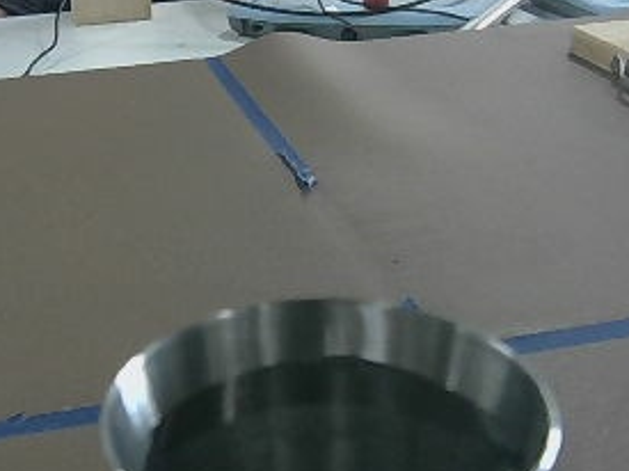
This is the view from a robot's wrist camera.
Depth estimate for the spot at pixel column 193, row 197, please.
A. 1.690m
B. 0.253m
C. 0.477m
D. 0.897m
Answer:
C.
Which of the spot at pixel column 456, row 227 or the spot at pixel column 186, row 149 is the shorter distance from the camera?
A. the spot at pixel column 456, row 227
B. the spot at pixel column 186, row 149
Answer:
A.
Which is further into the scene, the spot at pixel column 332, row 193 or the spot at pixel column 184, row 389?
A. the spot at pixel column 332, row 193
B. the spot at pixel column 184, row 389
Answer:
A.
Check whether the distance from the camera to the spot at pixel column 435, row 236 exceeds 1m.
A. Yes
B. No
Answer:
B.
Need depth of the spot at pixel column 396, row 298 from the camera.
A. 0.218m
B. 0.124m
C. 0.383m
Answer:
C.
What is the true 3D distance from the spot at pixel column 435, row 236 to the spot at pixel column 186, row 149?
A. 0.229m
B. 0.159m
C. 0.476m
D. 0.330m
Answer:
B.
